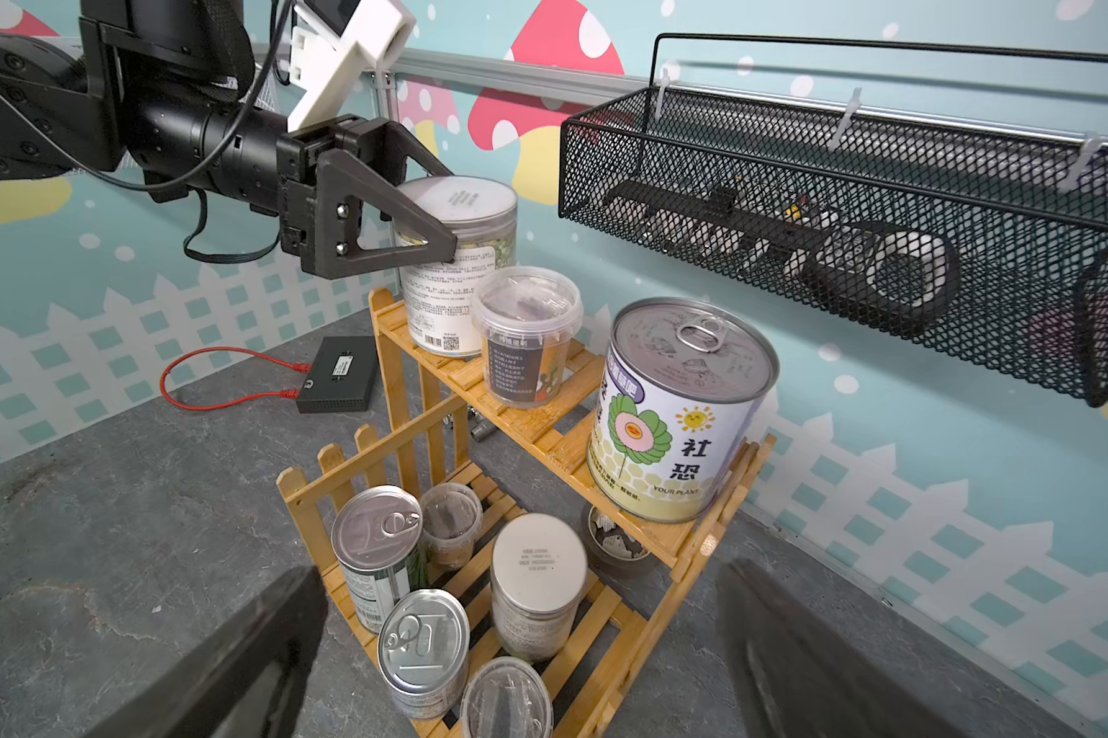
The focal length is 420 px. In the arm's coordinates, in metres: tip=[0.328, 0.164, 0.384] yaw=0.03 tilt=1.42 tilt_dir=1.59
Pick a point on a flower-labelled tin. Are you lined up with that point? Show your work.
Flower-labelled tin: pixel (681, 413)
Going straight down, the gripper lands: below the image
Error right in the image ≈ 0.070 m
Error up in the image ≈ 0.084 m
Image right, in the arm's axes = (cos(yaw), sin(yaw)) = (cos(0.03), sin(0.03)) = (1.000, 0.030)
Image up, in the arm's axes = (-sin(yaw), cos(yaw)) = (-0.030, 1.000)
Move = error right × image right + error up × image up = 0.070 × (1.000, 0.030) + 0.084 × (-0.030, 1.000) = (0.067, 0.086) m
New position = tip + move = (0.328, 0.164) + (0.067, 0.086) = (0.395, 0.250) m
Distance to move = √(0.067² + 0.086²) = 0.109 m
Lined up (within 0.02 m)? 0.109 ≥ 0.02, so no
